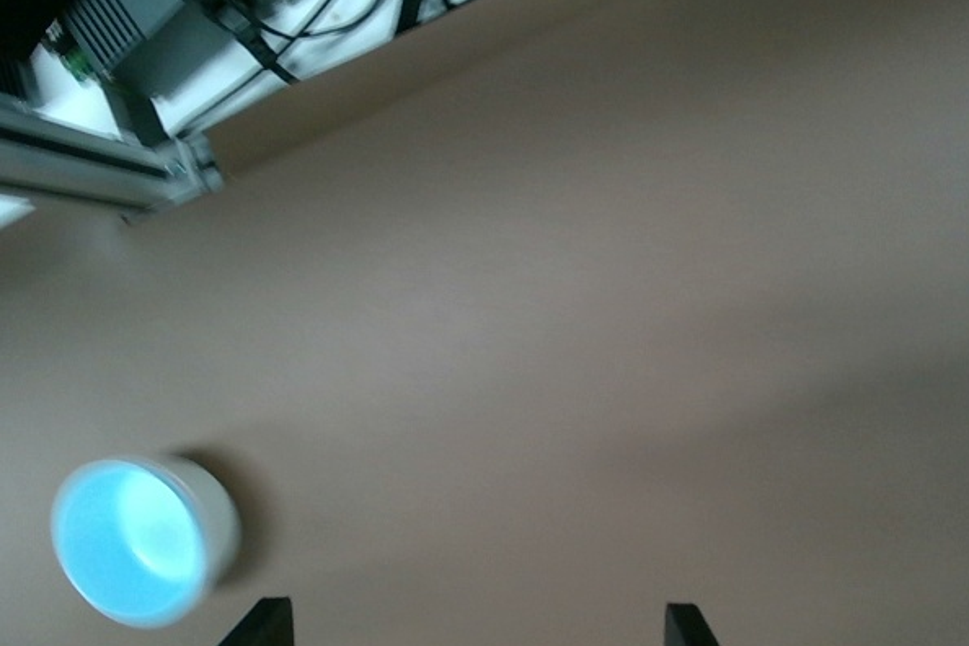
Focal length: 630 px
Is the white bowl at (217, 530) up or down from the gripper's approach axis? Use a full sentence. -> To aim directly at the white bowl at (217, 530), the end effector must shift, in its own frame, down.
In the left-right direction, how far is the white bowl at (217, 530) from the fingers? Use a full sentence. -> Centering the tool tip on the white bowl calls for a sideways translation of 8.6 in left.
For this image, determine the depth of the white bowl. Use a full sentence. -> From where the picture was taken, the white bowl is about 18.6 in away.
